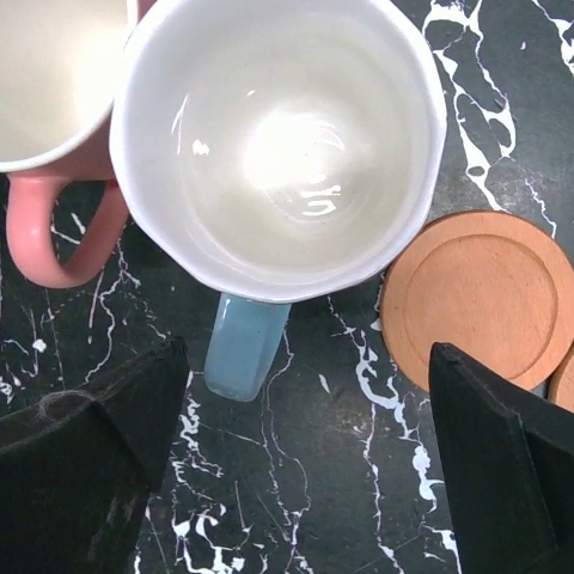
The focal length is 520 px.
**So in this frame, is the orange coaster seen at column 480, row 292 off to the left or the right of the gripper?**
Right

**After a forward step of 0.11m, would the gripper's fingertips sit short of the orange coaster seen at column 480, row 292? Reply YES or NO.**
NO

